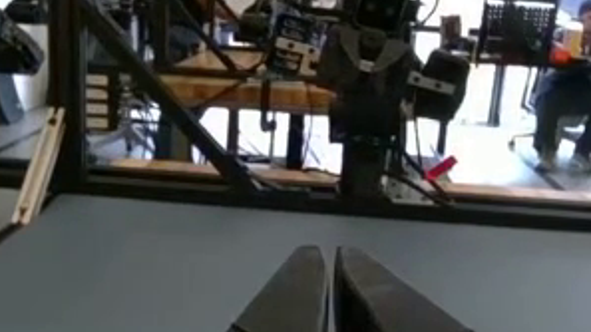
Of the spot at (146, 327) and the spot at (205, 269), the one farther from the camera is the spot at (205, 269).
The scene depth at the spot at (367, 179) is 78 cm.
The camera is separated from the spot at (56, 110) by 78 cm.
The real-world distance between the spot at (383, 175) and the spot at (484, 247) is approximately 15 cm.
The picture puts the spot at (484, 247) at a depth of 70 cm.
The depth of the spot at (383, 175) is 79 cm.
